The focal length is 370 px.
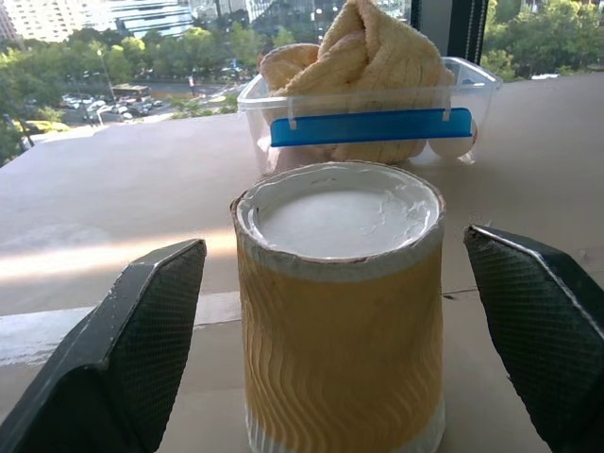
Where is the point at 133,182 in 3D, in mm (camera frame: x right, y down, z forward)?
(-174, -47, 385)

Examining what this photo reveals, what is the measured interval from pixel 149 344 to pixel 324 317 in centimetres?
3.8

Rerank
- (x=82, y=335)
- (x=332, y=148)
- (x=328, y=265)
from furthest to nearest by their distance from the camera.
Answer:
(x=332, y=148)
(x=328, y=265)
(x=82, y=335)

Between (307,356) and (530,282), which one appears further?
(307,356)

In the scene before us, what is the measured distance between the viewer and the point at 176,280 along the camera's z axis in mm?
79

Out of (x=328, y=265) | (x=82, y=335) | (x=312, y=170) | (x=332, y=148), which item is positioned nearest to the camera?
(x=82, y=335)

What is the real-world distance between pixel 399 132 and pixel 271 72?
0.134 m

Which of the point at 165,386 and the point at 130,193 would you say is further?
the point at 130,193

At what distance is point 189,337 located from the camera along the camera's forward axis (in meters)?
0.085

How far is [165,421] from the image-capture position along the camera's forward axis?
72 millimetres

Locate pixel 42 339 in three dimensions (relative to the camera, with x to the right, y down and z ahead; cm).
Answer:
(-13.3, 5.7, 18.9)

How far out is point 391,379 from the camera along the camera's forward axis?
0.094m

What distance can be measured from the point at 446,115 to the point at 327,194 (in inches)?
8.43

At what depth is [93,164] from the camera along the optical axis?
1.496 ft

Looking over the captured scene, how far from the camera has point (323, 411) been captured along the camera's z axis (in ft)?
0.317

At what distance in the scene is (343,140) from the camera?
11.44 inches

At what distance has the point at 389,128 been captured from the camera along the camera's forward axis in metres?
0.287

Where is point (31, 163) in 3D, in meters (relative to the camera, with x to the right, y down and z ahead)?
(-0.358, -0.085, 0.488)

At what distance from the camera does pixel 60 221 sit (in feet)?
1.042

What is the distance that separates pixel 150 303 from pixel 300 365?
0.043 m

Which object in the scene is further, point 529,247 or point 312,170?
point 312,170

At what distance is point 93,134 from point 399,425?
25.42 inches
